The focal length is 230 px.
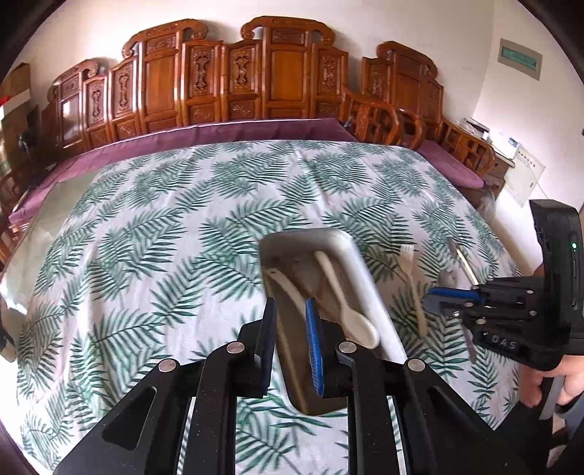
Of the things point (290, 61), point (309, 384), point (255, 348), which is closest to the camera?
point (255, 348)

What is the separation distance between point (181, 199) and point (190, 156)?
19.9cm

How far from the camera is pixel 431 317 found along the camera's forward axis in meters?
0.272

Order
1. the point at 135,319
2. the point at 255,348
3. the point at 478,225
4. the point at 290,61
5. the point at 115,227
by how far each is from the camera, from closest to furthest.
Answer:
the point at 255,348
the point at 135,319
the point at 115,227
the point at 478,225
the point at 290,61

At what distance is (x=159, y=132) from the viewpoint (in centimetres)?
94.1

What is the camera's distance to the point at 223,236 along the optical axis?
339 millimetres

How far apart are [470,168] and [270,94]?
130.5 centimetres

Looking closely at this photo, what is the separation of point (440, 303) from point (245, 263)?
24.6 centimetres

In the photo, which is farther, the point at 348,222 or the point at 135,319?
the point at 348,222

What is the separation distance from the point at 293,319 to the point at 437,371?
210 mm

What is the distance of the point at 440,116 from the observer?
1170 millimetres

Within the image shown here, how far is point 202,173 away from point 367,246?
37.8 cm

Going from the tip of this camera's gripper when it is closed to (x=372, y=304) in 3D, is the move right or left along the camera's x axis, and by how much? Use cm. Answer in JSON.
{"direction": "right", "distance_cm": 9.3}

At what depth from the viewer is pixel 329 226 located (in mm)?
374

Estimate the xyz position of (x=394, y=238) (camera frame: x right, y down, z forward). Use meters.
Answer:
(0.184, -0.019, 0.372)

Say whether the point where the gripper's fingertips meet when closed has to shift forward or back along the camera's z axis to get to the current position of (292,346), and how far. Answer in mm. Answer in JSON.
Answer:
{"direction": "forward", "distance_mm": 103}

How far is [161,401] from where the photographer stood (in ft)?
0.161

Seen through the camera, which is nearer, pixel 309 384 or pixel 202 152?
pixel 309 384

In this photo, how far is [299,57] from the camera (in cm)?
90.0

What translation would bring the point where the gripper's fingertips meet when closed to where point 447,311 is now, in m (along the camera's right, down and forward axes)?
(0.138, 0.021, 0.028)

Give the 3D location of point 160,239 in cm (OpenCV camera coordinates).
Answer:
(-21.4, -1.6, 32.1)

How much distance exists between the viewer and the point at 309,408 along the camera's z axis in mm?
188

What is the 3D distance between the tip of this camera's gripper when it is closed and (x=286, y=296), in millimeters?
141

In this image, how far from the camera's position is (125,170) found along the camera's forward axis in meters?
0.466

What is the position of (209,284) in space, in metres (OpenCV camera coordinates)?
(-0.109, 0.047, 0.281)

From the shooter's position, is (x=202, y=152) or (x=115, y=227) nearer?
(x=115, y=227)

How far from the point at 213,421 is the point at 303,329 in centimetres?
21.1
